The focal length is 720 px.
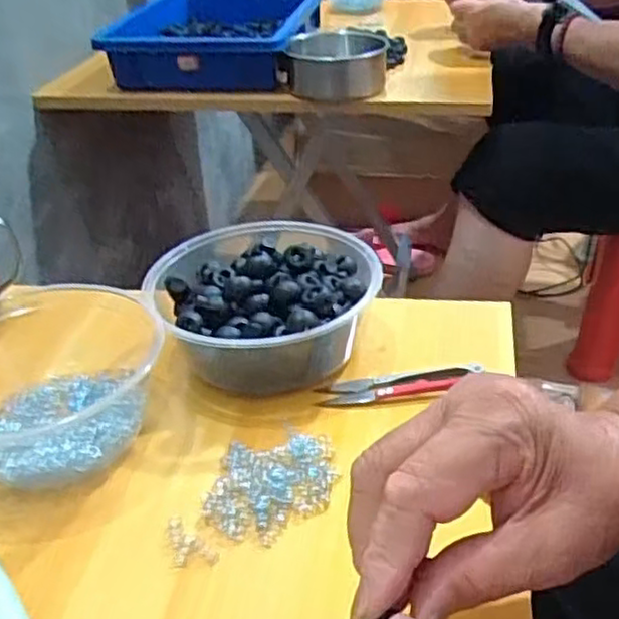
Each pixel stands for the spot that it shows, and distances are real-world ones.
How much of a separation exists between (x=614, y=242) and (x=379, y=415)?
0.740 metres

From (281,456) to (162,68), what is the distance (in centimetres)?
70.3

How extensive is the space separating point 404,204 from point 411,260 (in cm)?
15.9

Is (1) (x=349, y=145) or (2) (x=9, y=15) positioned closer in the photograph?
(2) (x=9, y=15)

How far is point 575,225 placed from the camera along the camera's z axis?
1.009m

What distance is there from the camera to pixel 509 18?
989 mm

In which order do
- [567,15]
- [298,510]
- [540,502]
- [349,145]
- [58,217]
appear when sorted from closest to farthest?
[540,502] → [298,510] → [567,15] → [58,217] → [349,145]

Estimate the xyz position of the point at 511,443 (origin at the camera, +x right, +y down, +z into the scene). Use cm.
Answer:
(6.6, 4.3, 22.4)

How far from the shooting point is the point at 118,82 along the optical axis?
986 millimetres

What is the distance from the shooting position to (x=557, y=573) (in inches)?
8.98

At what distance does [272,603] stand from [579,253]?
52.54 inches

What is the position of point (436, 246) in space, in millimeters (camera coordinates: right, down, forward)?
(282, -136, 1585)

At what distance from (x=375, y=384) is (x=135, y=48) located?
0.659 metres

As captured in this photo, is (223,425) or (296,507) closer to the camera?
(296,507)

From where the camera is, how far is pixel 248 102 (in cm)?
94.4

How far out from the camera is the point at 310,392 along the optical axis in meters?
0.437

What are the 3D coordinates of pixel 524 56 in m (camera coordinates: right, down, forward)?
(0.308, -0.358, 1.045)

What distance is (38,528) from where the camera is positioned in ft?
1.203

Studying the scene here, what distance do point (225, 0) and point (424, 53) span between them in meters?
0.335

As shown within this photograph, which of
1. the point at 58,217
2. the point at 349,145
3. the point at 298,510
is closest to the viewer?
the point at 298,510

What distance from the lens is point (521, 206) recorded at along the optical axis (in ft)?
3.244

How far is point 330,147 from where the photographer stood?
5.108 ft
